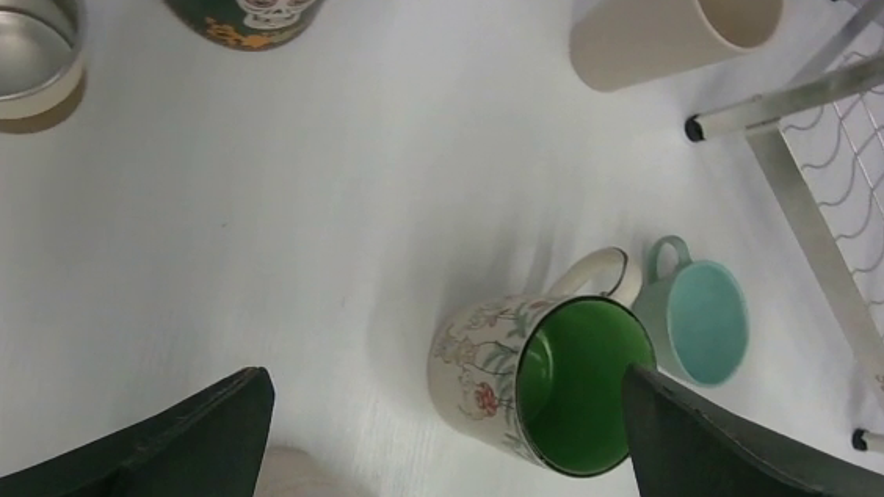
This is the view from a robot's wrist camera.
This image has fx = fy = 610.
1. Which of the beige cup at 654,43 or the green-lined mug at 511,356 would a wiper moving downward from the image's top border reach sooner?
the beige cup
2. Rotate the picture so its left edge becomes the top. Is the beige cup at 654,43 now above or below the green-lined mug at 511,356?
below
3. If x were measured leftward from the right edge, which of the beige cup at 654,43 and the image centre would have the higher x, the centre or the object?
the centre
